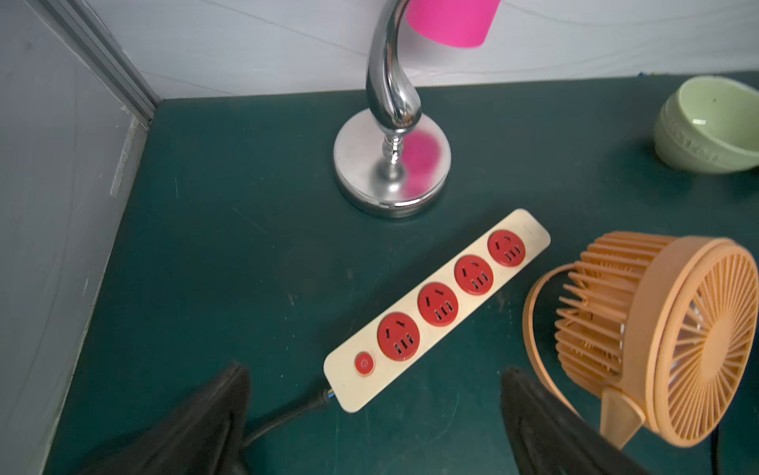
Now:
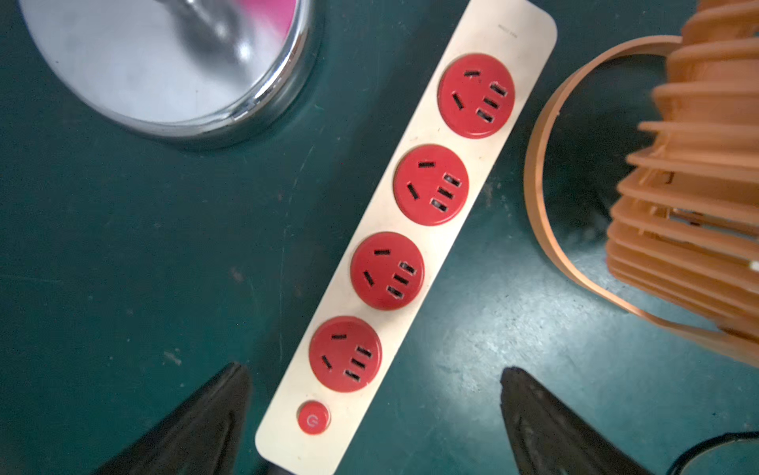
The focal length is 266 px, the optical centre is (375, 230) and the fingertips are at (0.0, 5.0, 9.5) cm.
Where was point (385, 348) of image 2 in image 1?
[421, 344]
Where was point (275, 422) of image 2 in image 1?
[340, 355]
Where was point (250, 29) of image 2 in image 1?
[404, 181]
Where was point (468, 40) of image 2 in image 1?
[508, 225]
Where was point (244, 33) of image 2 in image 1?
[400, 181]
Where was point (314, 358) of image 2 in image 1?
[381, 328]
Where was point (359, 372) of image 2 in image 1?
[402, 349]
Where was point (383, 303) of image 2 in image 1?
[430, 318]
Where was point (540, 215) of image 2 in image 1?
[528, 326]
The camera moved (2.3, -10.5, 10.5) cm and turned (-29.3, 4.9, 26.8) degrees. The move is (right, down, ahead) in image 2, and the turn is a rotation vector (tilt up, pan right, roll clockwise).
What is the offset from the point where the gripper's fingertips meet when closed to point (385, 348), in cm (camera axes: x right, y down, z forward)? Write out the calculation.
Match in image 1: (421, 344)
Lens distortion: small
Corrected for the turn = (421, 344) rotated by (29.3, -4.9, -26.8) degrees = (409, 181)
Disparity in y = 181 − 348 = -167 px
Pixels from centre = 181 − 230 = -49 px
Depth = (focal length × move down − pixels from centre × move ahead) / disparity = (266 × (-10.5) − (-49) × 10.5) / (-167) = (-2793 − (-514.5)) / (-167) = -2278.5 / (-167) = 13.6 cm
Right of the camera ≈ 0.5 cm
Down from the camera ≈ 5.7 cm
Offset = (right, down, depth) − fingertips = (0.5, 5.7, 13.6) − (0.0, 5.0, 9.5) = (0.5, 0.7, 4.1) cm
Between the fingers? no
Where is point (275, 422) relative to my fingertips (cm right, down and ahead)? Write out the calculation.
Match in image 1: (340, 355)
Lens distortion: small
Corrected for the turn = (340, 355) rotated by (29.3, -4.9, -26.8) degrees = (347, 223)
Disparity in y = 223 − 422 = -199 px
Pixels from centre = 223 − 230 = -7 px
Depth = (focal length × move down − pixels from centre × move ahead) / disparity = (266 × (-10.5) − (-7) × 10.5) / (-199) = (-2793 − (-73.5)) / (-199) = -2719.5 / (-199) = 13.7 cm
Right of the camera ≈ -5.1 cm
Down from the camera ≈ 9.3 cm
Offset = (right, down, depth) − fingertips = (-5.1, 9.3, 13.7) − (0.0, 5.0, 9.5) = (-5.1, 4.3, 4.2) cm
Between the fingers? no
